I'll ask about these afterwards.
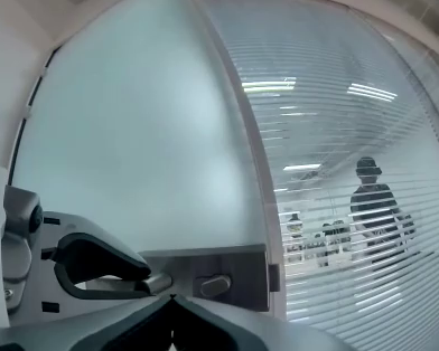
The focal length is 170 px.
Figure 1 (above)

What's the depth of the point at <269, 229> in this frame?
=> 12.0 inches.
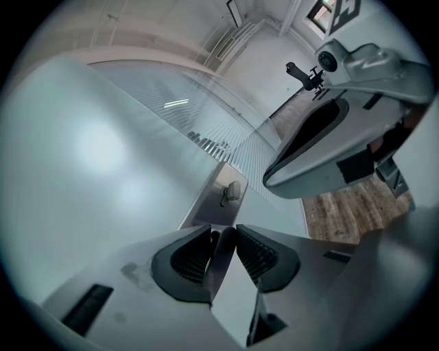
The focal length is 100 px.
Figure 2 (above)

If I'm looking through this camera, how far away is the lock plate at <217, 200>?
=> 5.4 inches.
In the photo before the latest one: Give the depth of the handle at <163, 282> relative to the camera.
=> 5.7 inches.
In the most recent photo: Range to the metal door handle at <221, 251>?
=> 3.6 inches.
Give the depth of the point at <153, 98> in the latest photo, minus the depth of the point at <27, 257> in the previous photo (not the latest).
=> 13.5 inches.
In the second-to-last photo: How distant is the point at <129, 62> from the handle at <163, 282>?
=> 26.9 inches.
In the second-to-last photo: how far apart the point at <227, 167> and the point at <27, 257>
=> 14.0 inches.
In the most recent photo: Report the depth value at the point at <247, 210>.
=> 15.4 inches.
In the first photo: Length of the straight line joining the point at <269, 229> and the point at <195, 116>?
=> 12.2 inches.
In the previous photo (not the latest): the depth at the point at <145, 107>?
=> 17.0 inches.
